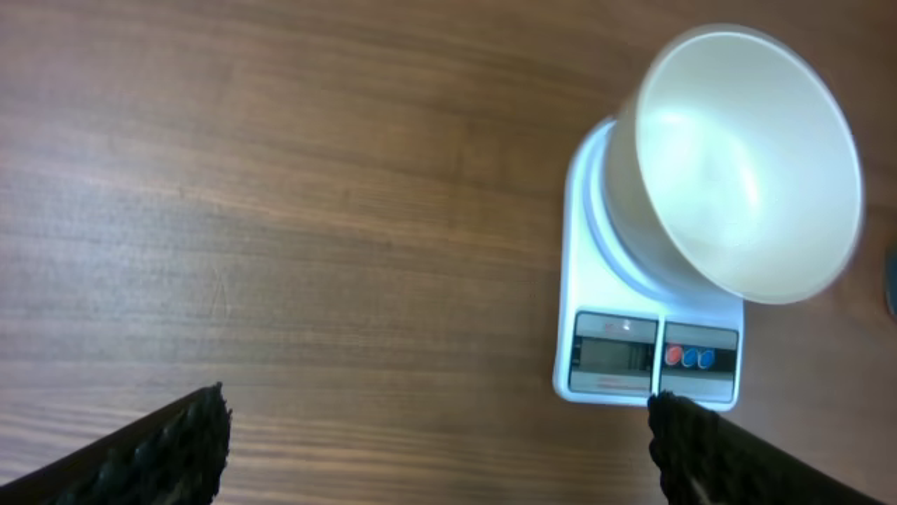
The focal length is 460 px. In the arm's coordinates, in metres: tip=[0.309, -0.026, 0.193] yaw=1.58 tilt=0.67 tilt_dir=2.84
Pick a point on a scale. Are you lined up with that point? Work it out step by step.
Scale: pixel (649, 335)
Where the gripper would land if it went straight down: (370, 360)
Gap right in the image: about 0.195 m
Gap up in the image: about 0.018 m
Image right, in the arm's axes = (cos(yaw), sin(yaw)) = (cos(1.58), sin(1.58)) = (-0.009, 1.000)
Image up, in the arm's axes = (-sin(yaw), cos(yaw)) = (-1.000, -0.009)
Move = gap right * image right + gap up * image up = 0.195 * (-0.009, 1.000) + 0.018 * (-1.000, -0.009) = (-0.020, 0.195) m
Target = tip + move = (0.309, -0.026) + (-0.020, 0.195) = (0.289, 0.169) m
Distance to move = sqrt((-0.020)^2 + 0.195^2) = 0.196 m
Lined up (within 0.02 m)? 0.196 >= 0.02, so no
